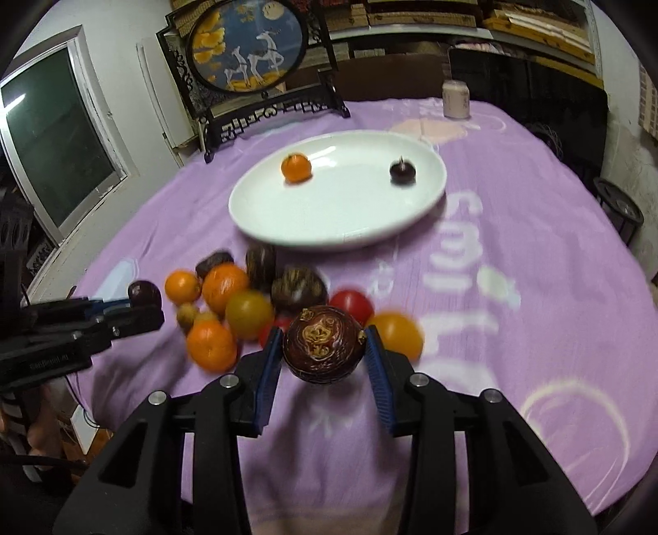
**what depth is point 118,295 at
I need it in centimeters. Write numbers in words.**
Twenty-six centimetres.

**How far away from the viewer does the dark cherry @ 402,172 sit in centimeters? Write numbers in words.**
Twenty-six centimetres.

**Say the depth of point 337,384. I need it in centimeters. Write numbers in words.**
Fifteen centimetres.

**How long would a straight line from the dark cherry @ 402,172 to the small white jar @ 455,100 be in centimeters? Write numbers in words.**
Thirty-six centimetres.

**More than 80 centimetres between the camera and the small white jar @ 455,100? True or false?**
False.

**Next, the distance between point 424,391 and point 118,295. I need it in centimeters. Write numbers in words.**
Thirty-seven centimetres.

**Which is farther away in this picture, point 424,391 or point 386,115?**
Point 386,115.

